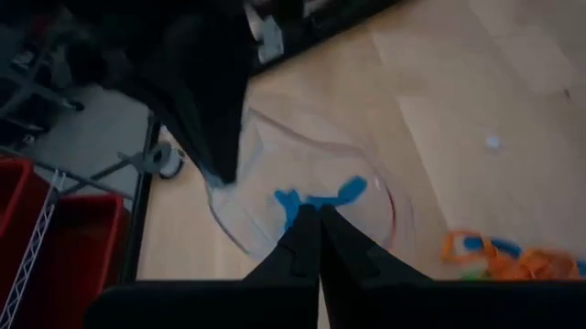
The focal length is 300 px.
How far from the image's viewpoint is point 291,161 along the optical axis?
0.435 metres

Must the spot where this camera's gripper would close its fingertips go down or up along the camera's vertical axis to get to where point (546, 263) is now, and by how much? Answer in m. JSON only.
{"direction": "down", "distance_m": 0.061}

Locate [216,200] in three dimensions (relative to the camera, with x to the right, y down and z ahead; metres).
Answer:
(-0.125, 0.053, 0.473)

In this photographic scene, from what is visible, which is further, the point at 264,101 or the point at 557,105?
the point at 264,101

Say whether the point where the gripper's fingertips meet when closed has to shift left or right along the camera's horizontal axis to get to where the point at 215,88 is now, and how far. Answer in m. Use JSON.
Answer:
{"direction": "left", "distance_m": 0.048}

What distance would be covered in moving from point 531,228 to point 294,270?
0.300m

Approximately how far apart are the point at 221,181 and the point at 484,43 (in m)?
0.382

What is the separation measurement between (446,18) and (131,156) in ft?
1.961

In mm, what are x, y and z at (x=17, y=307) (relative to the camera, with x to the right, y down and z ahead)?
(-816, 414, 867)

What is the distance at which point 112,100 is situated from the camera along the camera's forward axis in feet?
8.627

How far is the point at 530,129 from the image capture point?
30.2 centimetres

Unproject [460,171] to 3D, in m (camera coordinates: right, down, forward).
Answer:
(0.178, 0.005, 0.317)

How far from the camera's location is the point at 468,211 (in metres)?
0.297

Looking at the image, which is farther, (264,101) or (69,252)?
(69,252)

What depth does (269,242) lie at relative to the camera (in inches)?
15.41

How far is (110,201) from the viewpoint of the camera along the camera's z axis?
4.080 feet

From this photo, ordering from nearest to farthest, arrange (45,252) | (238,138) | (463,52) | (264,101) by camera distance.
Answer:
(238,138), (463,52), (264,101), (45,252)

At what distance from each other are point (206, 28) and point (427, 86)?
333mm

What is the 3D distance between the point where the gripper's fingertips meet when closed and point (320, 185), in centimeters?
28.4

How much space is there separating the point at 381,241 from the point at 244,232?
191mm

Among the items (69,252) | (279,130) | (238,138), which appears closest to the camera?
(238,138)

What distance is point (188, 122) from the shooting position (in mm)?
151

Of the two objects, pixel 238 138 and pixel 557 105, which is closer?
pixel 238 138

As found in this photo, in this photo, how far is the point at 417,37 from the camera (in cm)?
42.3

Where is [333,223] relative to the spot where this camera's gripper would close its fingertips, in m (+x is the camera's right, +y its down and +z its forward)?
(0.002, -0.002, -0.020)

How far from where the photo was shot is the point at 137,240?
0.514 metres

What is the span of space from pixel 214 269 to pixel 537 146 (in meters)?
0.410
